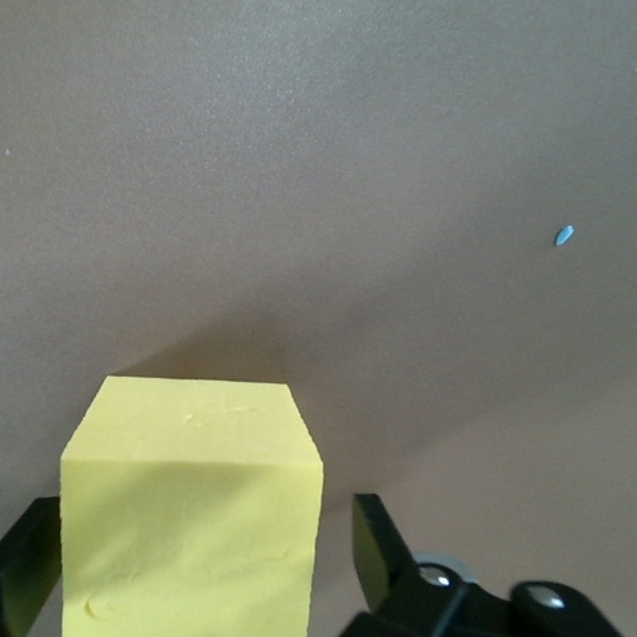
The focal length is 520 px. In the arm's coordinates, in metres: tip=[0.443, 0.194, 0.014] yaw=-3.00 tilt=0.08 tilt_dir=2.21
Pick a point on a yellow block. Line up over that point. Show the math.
Yellow block: pixel (192, 518)
Going straight down, the gripper lands at: (208, 506)
Offset right in the picture ~ -0.002 m
Offset up in the picture ~ 0.019 m (measured parallel to the ground, though from here the point appears below the landing spot)
Picture right, in the arm's axes = (cos(yaw), sin(yaw)) = (cos(-3.00), sin(-3.00)) = (-0.990, -0.141)
Picture up, in the arm's axes = (-sin(yaw), cos(yaw)) = (0.141, -0.990)
Move = offset right * picture right + offset up * picture up = -0.002 * (-0.990, -0.141) + 0.019 * (0.141, -0.990) = (0.005, -0.019) m
Target = tip + move = (0.443, 0.194) + (0.005, -0.019) = (0.448, 0.175) m
Distance to move = sqrt(0.005**2 + (-0.019)**2) = 0.01965 m
Lined up before moving (within 0.02 m)? 0.01965 < 0.02, so yes
